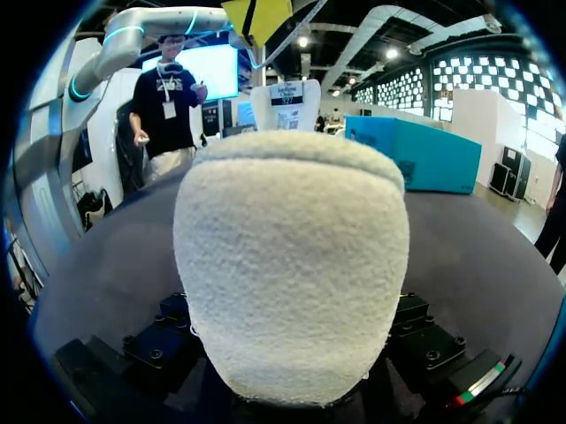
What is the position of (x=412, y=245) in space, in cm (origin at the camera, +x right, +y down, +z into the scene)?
(13.8, 3.3, 18.7)

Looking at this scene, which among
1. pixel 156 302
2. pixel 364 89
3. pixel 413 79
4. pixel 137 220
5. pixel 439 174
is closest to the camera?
pixel 156 302

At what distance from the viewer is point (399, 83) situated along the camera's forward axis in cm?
472.8

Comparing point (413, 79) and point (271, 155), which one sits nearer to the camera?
point (271, 155)

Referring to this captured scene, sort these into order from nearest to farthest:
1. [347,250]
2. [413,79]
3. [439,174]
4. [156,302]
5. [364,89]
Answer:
[347,250] → [156,302] → [439,174] → [413,79] → [364,89]

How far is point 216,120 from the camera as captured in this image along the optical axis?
356.0 cm

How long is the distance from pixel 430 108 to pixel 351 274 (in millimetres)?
6940

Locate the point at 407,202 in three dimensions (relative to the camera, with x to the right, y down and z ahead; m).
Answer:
(0.195, -0.025, 0.283)

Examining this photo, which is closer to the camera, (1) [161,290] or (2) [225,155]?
(2) [225,155]

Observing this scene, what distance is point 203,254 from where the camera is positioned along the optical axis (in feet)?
0.139

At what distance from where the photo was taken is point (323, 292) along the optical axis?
0.042 meters

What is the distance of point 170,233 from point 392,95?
306.28 inches

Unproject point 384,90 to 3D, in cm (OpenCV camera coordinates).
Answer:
(345.4, -493.8, 541.3)

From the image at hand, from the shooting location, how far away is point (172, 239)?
0.663 feet

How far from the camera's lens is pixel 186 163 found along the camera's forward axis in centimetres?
62.6

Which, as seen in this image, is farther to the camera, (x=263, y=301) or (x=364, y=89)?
(x=364, y=89)

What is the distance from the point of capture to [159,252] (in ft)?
0.591

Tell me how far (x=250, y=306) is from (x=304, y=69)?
7.810m

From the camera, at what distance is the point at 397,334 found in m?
0.052

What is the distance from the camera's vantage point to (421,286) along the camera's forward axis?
0.134 meters

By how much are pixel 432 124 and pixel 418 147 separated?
6.515m

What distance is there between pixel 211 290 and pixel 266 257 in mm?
19

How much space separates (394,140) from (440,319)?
29.5 centimetres
